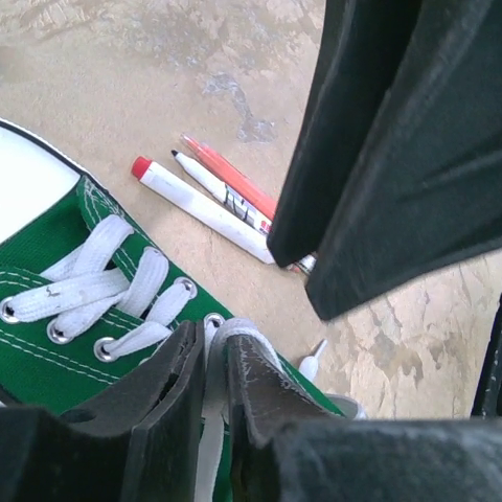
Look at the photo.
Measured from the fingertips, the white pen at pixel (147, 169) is 0.113 meters away.
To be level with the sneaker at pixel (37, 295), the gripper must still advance 0.007 meters.
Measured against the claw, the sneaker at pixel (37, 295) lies left.
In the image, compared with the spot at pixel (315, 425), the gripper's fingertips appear higher.
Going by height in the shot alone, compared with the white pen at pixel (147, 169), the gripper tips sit lower.
